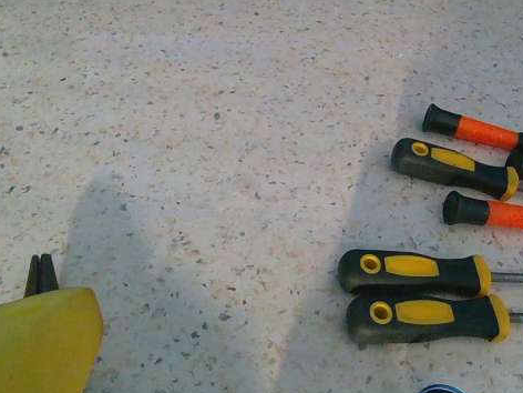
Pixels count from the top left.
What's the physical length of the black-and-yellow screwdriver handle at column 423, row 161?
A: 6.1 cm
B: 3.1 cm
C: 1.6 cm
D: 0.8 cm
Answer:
A
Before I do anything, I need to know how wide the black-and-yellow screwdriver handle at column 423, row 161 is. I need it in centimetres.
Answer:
1.6 cm.
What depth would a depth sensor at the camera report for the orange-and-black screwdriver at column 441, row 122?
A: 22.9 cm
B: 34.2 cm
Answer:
A
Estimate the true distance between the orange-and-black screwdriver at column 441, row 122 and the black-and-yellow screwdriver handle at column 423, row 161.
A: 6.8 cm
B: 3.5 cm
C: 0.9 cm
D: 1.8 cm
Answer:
B
